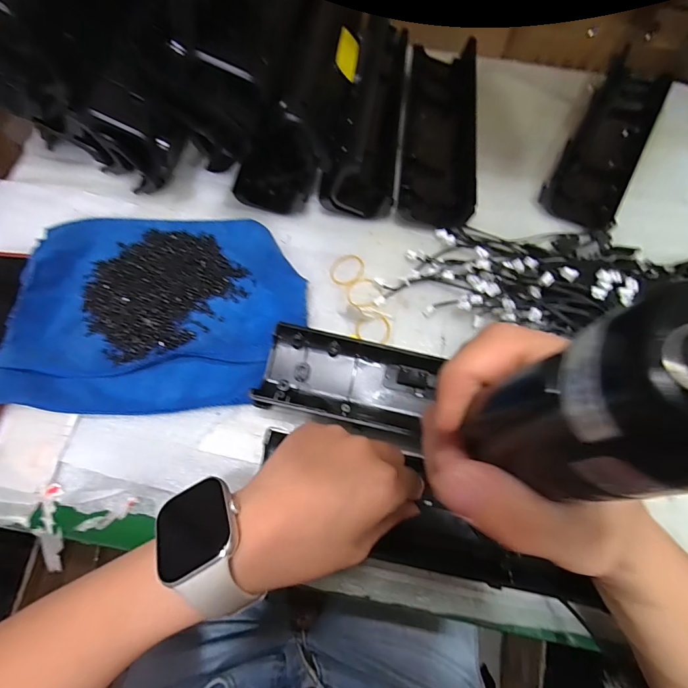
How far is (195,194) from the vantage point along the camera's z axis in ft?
1.282

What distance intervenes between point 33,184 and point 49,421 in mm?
256

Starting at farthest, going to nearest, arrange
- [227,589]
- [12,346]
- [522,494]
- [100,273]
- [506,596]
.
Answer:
[100,273] → [12,346] → [506,596] → [227,589] → [522,494]

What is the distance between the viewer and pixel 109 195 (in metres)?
0.375

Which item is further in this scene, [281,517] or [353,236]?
[353,236]

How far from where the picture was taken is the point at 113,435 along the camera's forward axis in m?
0.301

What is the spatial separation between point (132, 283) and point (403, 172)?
266 millimetres

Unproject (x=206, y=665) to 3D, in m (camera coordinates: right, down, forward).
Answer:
(-0.136, 0.318, 0.391)

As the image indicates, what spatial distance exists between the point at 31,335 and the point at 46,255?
0.072 m

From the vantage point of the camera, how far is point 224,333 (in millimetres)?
328

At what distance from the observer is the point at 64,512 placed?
28.6 centimetres

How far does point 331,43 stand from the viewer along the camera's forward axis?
35.8 cm

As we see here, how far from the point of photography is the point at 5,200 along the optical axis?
0.380 meters

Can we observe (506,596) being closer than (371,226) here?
Yes

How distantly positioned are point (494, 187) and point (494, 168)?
0.028 metres

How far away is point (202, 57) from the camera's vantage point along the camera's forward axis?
10.58 inches

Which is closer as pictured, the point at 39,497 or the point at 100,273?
the point at 39,497

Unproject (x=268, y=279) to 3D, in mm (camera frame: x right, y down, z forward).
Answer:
(-65, -56, 342)

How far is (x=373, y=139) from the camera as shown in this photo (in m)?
0.401

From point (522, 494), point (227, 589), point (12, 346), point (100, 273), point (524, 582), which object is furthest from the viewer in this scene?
point (100, 273)

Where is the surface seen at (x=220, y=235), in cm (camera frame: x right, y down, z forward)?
(-11.2, -9.8, 35.9)

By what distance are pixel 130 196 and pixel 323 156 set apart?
0.634ft

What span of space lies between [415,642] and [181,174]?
1.793ft
